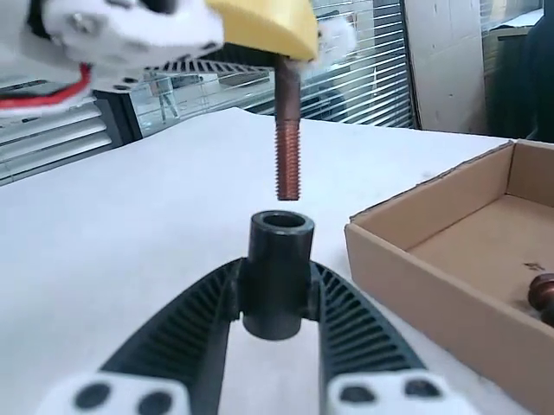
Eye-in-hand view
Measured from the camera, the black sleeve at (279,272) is 11 centimetres away.
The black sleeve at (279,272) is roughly 2 centimetres across.
